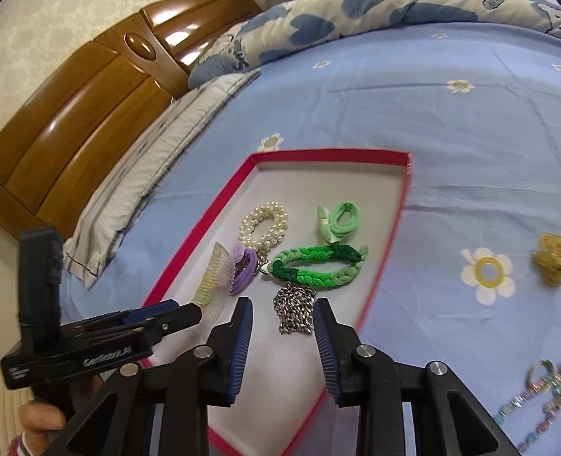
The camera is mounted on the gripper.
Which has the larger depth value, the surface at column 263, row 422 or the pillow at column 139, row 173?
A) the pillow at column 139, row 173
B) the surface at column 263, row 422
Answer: A
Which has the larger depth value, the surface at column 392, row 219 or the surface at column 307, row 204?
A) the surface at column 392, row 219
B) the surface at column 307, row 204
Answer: B
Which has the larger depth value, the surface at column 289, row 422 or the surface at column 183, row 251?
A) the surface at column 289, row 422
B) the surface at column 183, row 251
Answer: B
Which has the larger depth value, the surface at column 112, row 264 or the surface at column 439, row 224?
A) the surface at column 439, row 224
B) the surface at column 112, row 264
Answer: B
